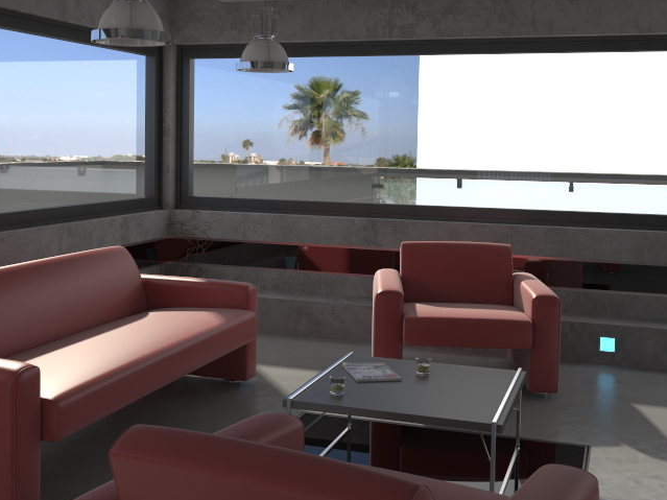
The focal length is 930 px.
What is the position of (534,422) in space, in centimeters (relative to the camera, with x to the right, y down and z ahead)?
(117, 100, 549)

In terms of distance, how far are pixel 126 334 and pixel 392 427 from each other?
1.59 meters

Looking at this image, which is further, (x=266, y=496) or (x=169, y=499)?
(x=169, y=499)

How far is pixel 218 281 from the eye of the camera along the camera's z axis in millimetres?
6106

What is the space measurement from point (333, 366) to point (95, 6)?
3.72 metres

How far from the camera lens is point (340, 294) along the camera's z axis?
7940 mm

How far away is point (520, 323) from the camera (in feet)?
19.3

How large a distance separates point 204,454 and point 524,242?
5573 mm

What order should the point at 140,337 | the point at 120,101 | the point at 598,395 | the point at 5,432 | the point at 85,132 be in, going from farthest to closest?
the point at 120,101, the point at 85,132, the point at 598,395, the point at 140,337, the point at 5,432

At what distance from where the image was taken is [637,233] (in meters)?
7.17

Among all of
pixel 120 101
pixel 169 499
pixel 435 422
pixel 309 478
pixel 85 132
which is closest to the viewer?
pixel 309 478

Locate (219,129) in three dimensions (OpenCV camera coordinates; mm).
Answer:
(-1032, -1089, 8319)

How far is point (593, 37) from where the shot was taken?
23.7 feet

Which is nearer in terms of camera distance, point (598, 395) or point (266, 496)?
point (266, 496)

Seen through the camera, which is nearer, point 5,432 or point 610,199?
point 5,432

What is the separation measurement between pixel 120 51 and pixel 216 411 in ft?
11.6

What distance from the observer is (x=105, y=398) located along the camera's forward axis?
4.22m

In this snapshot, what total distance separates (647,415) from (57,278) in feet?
11.8

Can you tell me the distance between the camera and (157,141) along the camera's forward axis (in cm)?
824

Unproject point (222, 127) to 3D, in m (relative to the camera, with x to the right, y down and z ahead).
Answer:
(-1.00, -1.11, 8.30)

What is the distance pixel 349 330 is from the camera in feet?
24.7

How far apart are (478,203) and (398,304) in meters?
2.05

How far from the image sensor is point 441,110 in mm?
7705
